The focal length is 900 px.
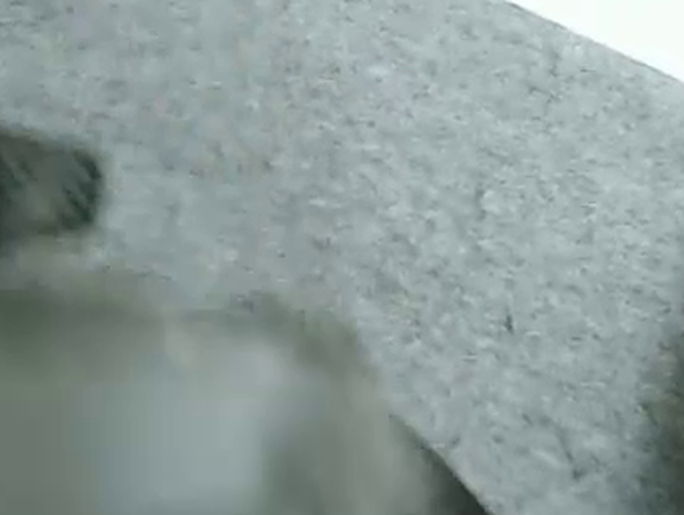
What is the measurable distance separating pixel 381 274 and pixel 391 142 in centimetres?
7.4

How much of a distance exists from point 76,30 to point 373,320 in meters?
0.17

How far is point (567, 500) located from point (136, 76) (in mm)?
210

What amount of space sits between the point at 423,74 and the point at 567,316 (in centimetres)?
13.7

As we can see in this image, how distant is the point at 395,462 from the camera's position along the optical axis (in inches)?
4.12

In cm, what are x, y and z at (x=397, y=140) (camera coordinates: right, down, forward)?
(2.2, -4.5, 35.0)

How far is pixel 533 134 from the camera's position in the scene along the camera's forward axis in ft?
1.24

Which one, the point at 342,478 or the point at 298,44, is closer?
the point at 342,478

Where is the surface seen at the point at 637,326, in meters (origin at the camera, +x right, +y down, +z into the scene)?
(0.096, 0.022, 0.309)

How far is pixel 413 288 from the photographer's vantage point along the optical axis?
0.960 ft

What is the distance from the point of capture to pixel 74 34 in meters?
0.34

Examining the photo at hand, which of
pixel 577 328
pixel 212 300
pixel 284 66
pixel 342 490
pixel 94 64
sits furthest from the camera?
pixel 284 66

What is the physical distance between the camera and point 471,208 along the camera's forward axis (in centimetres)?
33.1

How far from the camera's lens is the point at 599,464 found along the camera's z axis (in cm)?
26.2

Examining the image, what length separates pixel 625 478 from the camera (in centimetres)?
26.1

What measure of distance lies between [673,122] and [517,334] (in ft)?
0.58

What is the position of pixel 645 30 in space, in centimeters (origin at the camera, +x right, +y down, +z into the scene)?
(14.5, -10.9, 44.4)

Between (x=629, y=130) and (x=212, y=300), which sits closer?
(x=212, y=300)

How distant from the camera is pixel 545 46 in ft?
1.43

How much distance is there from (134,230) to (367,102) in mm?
128

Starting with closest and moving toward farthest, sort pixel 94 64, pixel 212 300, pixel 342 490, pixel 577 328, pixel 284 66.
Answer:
1. pixel 342 490
2. pixel 212 300
3. pixel 577 328
4. pixel 94 64
5. pixel 284 66

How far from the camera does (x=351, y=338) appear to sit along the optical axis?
270 millimetres

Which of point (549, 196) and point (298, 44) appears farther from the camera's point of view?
point (298, 44)
